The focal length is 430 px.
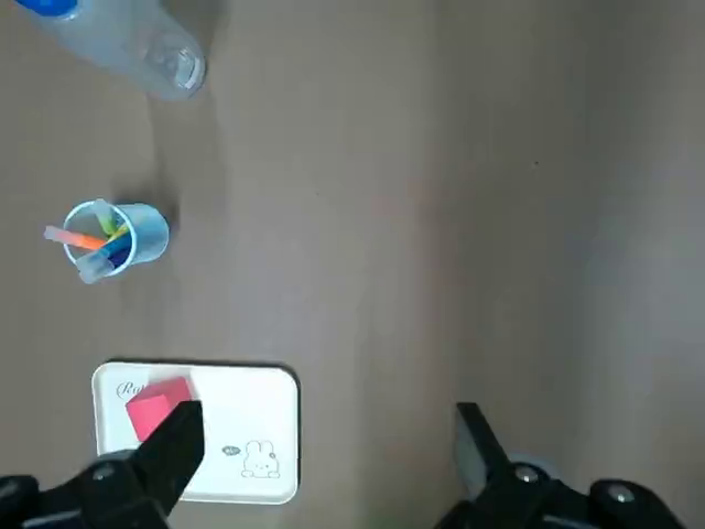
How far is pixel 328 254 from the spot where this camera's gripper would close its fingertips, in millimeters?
456

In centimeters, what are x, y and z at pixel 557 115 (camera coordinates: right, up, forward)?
(27.2, 20.8, 56.8)

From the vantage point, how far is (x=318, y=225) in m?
0.599

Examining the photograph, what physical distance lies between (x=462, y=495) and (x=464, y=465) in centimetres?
61.8

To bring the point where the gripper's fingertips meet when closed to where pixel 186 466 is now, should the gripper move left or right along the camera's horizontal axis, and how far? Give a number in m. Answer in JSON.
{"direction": "left", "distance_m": 0.042}

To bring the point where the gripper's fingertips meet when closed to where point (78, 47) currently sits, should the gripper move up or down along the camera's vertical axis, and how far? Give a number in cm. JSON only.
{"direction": "up", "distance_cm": 25.4}

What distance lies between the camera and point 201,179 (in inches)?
23.37

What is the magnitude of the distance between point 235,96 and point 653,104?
22.01 inches

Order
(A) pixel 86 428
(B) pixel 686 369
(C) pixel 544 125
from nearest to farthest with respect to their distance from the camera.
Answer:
(C) pixel 544 125 → (B) pixel 686 369 → (A) pixel 86 428

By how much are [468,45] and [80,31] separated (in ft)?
1.444

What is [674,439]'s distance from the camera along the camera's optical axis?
2.073 ft

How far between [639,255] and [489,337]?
0.237 m

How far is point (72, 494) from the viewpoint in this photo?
92 millimetres

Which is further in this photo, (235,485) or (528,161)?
(235,485)

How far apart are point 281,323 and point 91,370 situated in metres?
0.301

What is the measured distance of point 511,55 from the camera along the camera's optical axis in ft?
1.831

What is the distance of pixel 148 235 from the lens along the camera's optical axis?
54.9 centimetres

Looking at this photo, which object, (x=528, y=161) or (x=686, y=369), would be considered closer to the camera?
(x=528, y=161)

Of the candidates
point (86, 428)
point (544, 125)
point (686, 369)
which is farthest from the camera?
point (86, 428)

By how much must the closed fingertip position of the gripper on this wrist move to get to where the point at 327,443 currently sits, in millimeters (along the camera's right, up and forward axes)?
(-32, -213, 493)

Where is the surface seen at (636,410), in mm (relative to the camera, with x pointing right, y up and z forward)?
(417, -207, 627)

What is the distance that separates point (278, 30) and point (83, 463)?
2.323 ft

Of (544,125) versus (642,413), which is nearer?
(544,125)

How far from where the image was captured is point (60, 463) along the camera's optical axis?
0.665 m

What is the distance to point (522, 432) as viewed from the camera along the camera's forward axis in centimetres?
63.7

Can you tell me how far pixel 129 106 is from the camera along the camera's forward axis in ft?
1.907

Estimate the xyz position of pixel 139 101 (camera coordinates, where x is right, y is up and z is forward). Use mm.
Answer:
(-294, 231, 580)
